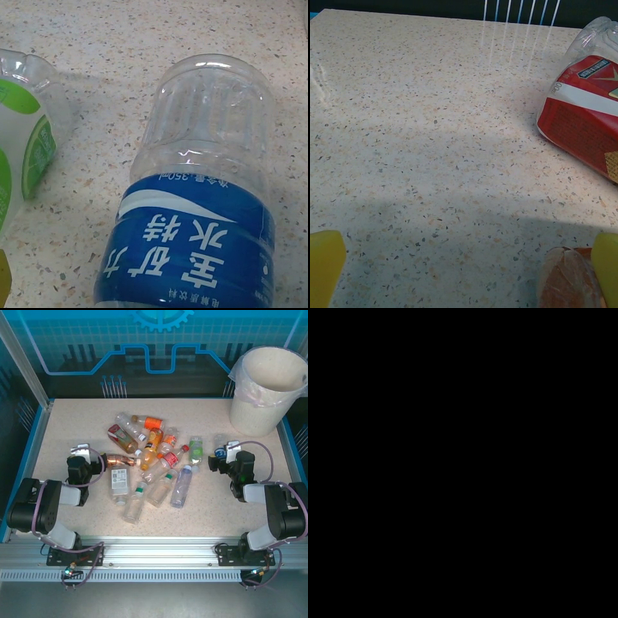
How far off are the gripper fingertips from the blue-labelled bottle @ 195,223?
The fingertips are 2.6 centimetres from the blue-labelled bottle @ 195,223.

